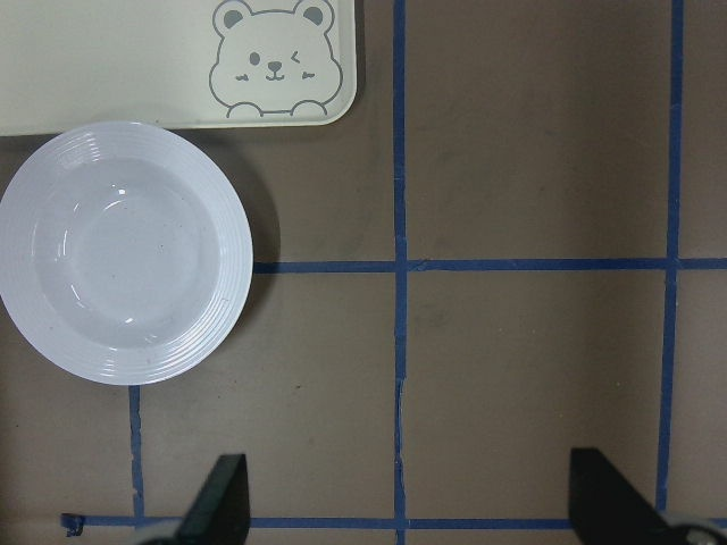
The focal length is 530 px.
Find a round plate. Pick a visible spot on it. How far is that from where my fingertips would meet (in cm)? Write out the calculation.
Where the fingertips would meet: pixel (404, 462), depth ≈ 16.0 cm
Round plate: pixel (127, 241), depth ≈ 47.2 cm
Ahead = object depth - fingertip depth = 47.2 - 16.0 = 31.2 cm
Right of the fingertips ≈ -22.5 cm
Down from the fingertips ≈ -8.6 cm
Distance = √(ahead² + right² + down²) = √(31.2² + (-22.5)² + (-8.6)²) = 39.4 cm
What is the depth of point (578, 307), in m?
0.471
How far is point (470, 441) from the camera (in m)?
0.483
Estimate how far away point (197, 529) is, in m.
0.111
